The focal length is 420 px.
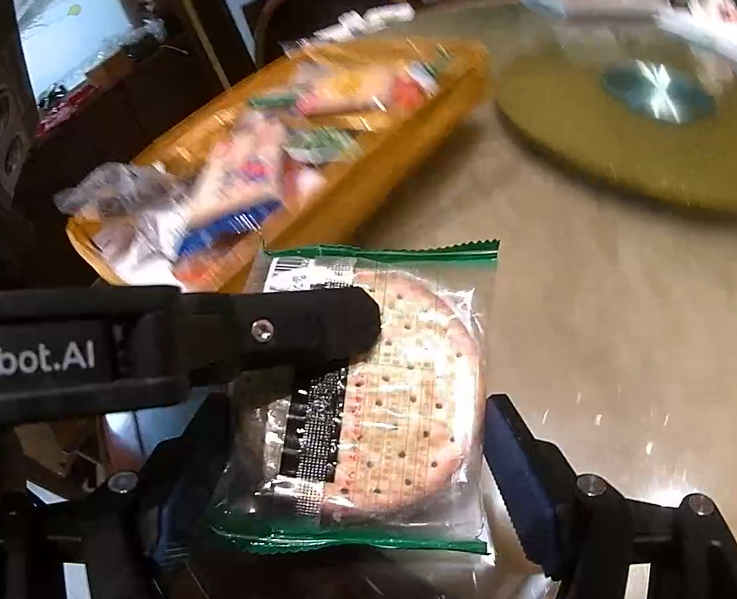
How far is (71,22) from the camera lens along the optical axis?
2.846ft

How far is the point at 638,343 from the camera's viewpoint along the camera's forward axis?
0.176 meters

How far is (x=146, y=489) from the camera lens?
0.070 meters

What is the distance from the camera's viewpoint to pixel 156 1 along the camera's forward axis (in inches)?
42.47

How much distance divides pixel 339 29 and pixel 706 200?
0.790 meters

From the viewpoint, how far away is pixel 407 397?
11.2 centimetres

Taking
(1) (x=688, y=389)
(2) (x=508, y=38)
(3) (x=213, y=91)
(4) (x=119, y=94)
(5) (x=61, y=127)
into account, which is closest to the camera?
(1) (x=688, y=389)

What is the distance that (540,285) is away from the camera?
0.709ft

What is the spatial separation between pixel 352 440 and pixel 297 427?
0.015 metres

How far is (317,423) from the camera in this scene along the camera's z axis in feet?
0.354

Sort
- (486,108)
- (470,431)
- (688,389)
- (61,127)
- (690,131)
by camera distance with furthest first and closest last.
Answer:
(61,127) > (486,108) > (690,131) > (688,389) > (470,431)

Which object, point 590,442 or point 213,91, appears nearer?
point 590,442

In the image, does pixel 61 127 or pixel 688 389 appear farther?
pixel 61 127

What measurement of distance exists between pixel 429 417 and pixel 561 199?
210 millimetres

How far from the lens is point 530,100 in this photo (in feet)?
1.012

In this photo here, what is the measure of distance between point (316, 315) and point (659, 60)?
49.6cm

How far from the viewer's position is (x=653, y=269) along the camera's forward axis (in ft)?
0.653

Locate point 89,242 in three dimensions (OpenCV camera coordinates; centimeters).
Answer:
(-23.6, -4.8, 29.2)

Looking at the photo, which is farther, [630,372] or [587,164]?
[587,164]

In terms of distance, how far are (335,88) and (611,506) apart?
29.8 cm

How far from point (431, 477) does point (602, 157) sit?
9.73 inches

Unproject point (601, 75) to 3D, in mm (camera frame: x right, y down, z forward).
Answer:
(227, -215, 312)

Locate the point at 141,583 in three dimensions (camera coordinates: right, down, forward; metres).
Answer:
(-0.036, 0.046, 0.047)
